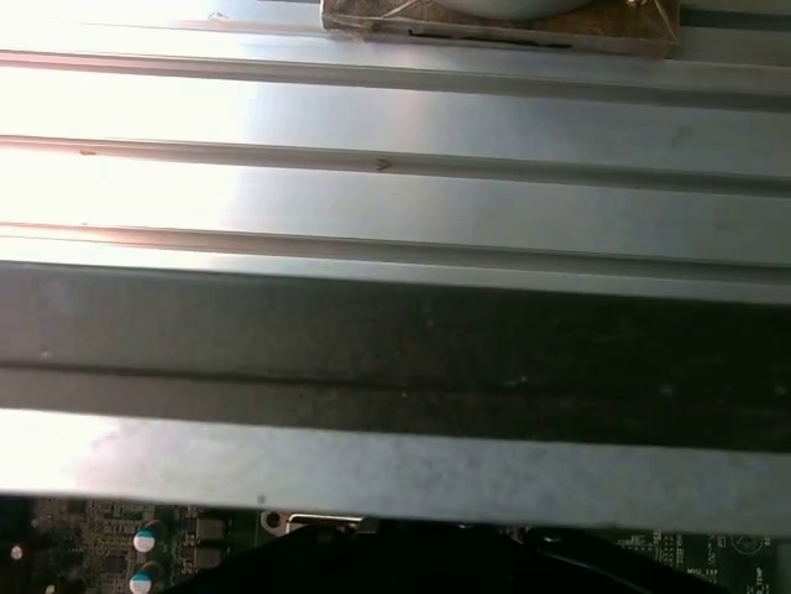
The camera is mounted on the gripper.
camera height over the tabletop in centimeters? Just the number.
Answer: 21.0
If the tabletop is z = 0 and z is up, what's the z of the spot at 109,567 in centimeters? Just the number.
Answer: 2.2
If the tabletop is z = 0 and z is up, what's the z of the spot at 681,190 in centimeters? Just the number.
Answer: 0.0
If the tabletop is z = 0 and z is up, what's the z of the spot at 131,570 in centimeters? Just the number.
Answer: 2.2
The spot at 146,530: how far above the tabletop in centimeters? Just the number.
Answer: 2.9
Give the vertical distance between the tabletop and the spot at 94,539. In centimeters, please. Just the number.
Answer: 2.2
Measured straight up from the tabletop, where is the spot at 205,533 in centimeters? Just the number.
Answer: 2.6
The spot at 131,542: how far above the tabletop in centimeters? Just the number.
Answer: 2.2
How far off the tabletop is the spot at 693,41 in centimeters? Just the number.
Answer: 0.0
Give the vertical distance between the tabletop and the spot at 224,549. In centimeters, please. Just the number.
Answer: 2.5
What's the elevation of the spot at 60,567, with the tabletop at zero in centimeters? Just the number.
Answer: 2.2
